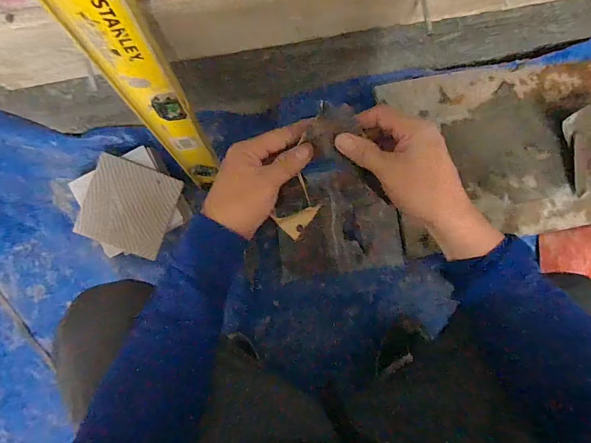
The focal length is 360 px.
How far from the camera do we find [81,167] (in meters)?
0.686

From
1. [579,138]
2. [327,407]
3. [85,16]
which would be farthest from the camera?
[579,138]

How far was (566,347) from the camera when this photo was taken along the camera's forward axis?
1.126ft

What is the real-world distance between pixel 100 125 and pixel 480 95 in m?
0.702

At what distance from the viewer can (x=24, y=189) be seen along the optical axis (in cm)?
69.4

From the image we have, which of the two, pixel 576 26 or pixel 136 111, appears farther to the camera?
pixel 576 26

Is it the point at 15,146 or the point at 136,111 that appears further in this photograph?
the point at 15,146

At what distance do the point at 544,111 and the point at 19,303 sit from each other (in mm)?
1062

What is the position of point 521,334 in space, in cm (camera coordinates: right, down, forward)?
(22.8, 11.4, 36.6)

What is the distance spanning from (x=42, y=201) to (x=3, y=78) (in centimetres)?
37.8

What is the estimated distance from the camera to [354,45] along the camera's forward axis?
0.506 meters

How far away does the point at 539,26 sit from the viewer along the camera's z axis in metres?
0.570

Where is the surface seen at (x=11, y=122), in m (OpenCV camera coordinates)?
(-0.506, -0.176, 0.648)

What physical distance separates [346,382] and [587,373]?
0.239 meters

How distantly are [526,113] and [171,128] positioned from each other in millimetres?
647

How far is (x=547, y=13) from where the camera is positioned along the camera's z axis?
52.6 centimetres

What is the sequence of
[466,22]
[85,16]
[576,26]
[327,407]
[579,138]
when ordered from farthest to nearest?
[579,138] > [576,26] > [466,22] > [327,407] > [85,16]

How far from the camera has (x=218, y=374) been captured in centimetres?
44.1

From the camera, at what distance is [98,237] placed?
2.105ft

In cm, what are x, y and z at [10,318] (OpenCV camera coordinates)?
(-54.3, 18.4, 69.3)

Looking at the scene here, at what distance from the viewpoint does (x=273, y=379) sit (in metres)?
0.450

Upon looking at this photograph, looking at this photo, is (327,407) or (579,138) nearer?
(327,407)

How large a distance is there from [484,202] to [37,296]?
2.879 ft
